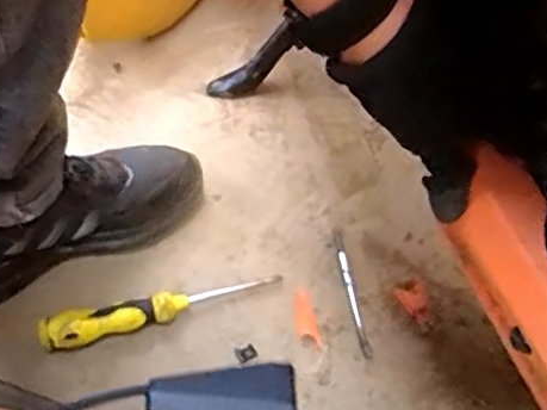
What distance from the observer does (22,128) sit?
455 mm

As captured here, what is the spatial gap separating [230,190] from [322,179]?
0.093 m

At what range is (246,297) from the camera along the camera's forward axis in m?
0.603

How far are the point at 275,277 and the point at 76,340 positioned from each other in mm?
177

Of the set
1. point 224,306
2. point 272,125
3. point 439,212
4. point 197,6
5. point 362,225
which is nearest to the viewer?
point 439,212

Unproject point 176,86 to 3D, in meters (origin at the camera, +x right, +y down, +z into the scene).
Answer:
(-0.111, -0.136, 0.801)

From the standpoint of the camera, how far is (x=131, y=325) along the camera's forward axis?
577 mm

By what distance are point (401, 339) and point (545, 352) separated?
24.2 centimetres

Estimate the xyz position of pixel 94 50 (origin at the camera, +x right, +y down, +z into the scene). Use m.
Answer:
(-0.209, -0.180, 0.815)

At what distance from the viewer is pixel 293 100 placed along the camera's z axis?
0.777m

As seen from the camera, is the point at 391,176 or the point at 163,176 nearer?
the point at 163,176

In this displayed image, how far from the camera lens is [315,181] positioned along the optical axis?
70.0cm

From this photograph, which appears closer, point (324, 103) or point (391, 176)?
point (391, 176)

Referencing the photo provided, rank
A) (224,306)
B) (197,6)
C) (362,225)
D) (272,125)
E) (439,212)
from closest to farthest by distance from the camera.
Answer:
(439,212)
(224,306)
(362,225)
(272,125)
(197,6)

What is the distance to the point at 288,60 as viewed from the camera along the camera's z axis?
833mm

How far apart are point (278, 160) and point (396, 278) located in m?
0.185

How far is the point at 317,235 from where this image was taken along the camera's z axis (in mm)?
653

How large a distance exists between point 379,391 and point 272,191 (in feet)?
0.763

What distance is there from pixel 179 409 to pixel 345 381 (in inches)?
10.46

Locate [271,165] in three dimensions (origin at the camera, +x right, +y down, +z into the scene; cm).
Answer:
(-0.2, -4.1, 72.0)

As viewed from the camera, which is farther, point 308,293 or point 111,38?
point 111,38

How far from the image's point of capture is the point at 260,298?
23.78 inches

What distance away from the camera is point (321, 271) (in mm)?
625
